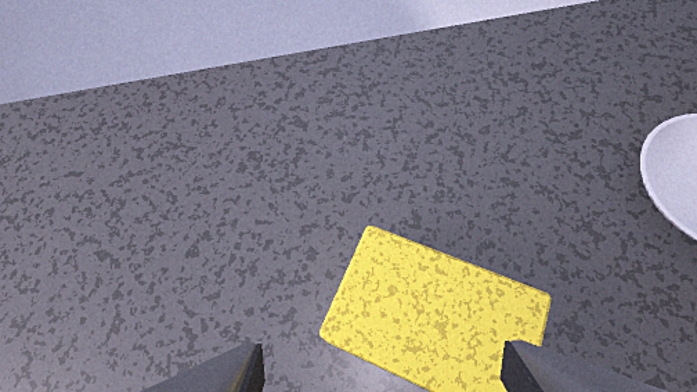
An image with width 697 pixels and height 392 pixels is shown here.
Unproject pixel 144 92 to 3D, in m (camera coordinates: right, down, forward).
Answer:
(-0.178, -0.089, 0.325)

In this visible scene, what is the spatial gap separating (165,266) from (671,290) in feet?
1.067

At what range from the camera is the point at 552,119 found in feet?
0.947

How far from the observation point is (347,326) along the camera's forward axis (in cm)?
19.3

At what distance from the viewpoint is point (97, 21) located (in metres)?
1.495

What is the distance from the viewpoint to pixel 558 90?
301 millimetres

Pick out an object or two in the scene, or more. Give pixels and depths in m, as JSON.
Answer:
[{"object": "sponge", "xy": [434, 320], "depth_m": 0.192}]

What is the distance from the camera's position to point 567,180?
0.265 m

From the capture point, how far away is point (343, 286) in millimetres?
203

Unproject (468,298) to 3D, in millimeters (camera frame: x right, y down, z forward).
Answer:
(63, 55, 196)

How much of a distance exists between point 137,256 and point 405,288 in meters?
0.187

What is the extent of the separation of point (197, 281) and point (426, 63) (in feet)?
0.824

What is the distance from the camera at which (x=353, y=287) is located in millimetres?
202

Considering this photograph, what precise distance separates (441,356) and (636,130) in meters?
0.232

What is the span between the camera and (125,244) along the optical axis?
0.261m
